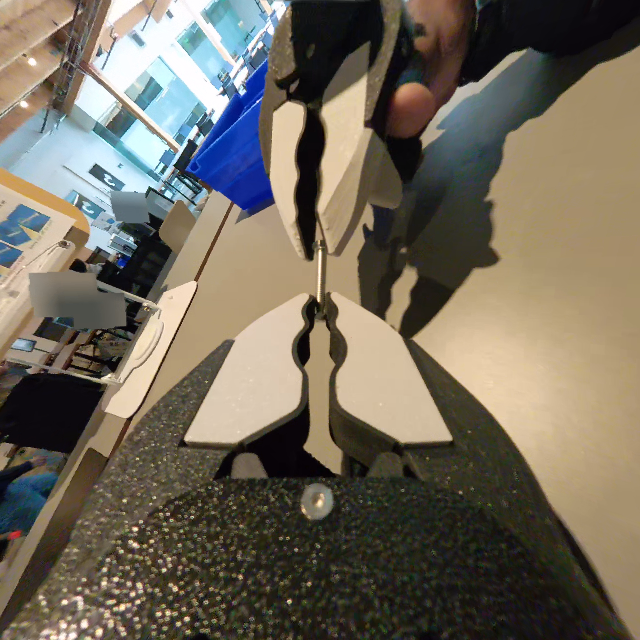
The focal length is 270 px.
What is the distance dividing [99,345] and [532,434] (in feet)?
14.162

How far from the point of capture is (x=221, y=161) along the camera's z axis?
0.379 meters

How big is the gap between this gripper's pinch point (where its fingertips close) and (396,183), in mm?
83

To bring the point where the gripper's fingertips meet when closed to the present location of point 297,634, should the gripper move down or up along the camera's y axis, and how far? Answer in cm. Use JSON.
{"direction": "down", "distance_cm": 5.2}

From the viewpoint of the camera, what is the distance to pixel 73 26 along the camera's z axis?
15.135 ft

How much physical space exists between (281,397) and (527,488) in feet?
0.194

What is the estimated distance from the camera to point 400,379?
82mm

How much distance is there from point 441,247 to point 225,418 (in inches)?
7.06

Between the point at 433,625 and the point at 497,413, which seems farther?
the point at 497,413

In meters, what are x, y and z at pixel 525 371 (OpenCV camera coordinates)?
(0.098, 0.024, 0.127)

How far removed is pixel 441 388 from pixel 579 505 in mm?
80

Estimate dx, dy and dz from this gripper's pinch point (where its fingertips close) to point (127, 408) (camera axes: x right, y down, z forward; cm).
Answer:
(-27.1, 13.4, 23.5)

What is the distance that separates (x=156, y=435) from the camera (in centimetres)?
6.5

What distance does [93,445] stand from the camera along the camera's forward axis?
40.2cm

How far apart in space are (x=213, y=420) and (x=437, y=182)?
240mm

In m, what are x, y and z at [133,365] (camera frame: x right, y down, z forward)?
(-0.301, 0.073, 0.433)

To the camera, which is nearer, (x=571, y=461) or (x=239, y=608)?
(x=239, y=608)

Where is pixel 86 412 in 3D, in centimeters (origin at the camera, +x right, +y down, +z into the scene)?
(-182.0, 72.0, 208.9)

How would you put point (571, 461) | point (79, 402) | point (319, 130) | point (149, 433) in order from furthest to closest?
point (79, 402) > point (319, 130) > point (571, 461) > point (149, 433)

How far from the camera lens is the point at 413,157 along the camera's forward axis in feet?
0.523

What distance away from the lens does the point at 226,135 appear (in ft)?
1.111

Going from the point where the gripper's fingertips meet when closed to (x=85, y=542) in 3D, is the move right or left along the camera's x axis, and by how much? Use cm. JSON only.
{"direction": "left", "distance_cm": 4.1}

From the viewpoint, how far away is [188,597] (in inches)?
1.54

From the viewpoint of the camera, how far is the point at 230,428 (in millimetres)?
67

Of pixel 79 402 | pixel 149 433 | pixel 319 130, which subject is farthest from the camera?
pixel 79 402

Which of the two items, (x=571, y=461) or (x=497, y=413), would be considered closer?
(x=571, y=461)

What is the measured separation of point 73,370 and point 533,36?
617.8cm
